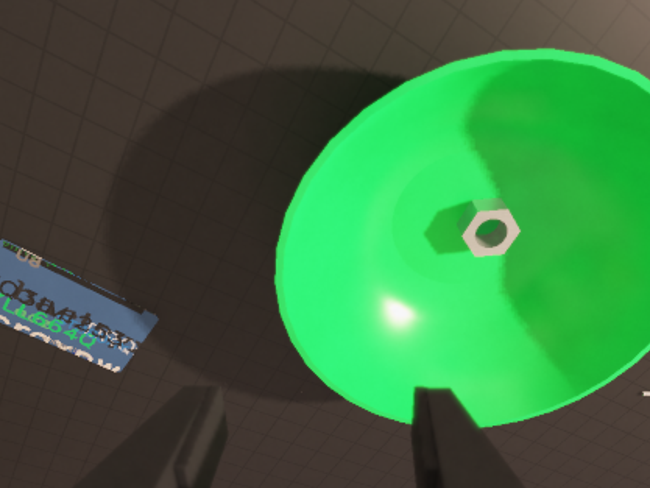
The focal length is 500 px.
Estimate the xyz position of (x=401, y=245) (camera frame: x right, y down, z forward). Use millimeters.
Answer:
(42, 1, 261)

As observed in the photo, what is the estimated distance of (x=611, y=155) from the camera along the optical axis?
0.695ft

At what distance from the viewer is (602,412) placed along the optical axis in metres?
0.33

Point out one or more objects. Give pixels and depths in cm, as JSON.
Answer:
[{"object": "card", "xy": [60, 307], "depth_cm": 28.9}, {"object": "bowl", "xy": [568, 272], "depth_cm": 25.4}, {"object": "nut", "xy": [494, 237], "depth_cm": 25.1}]

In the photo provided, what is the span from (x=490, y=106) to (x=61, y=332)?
0.26 m

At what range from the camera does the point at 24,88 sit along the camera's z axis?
0.759 ft

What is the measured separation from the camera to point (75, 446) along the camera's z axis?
0.35 metres

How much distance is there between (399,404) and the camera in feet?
0.82

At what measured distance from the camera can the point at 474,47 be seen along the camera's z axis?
216 mm

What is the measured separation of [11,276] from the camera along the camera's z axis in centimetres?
27.9

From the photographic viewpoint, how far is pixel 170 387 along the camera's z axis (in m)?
0.32

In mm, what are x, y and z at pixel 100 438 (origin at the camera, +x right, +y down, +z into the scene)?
(-150, 133, 345)
